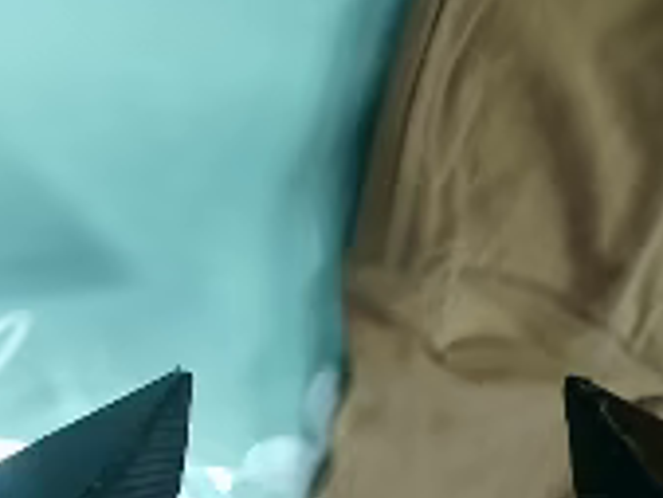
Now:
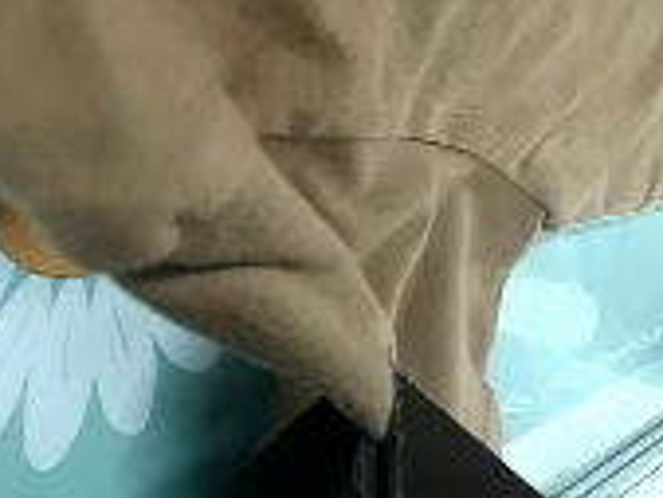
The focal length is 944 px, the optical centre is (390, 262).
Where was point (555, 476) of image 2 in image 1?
out of view
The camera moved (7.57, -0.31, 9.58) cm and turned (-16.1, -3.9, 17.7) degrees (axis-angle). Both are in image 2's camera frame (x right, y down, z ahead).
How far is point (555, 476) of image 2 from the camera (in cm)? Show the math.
Same point in image 1: out of view, so can't triangulate
Depth by eye ≈ 42.8 cm
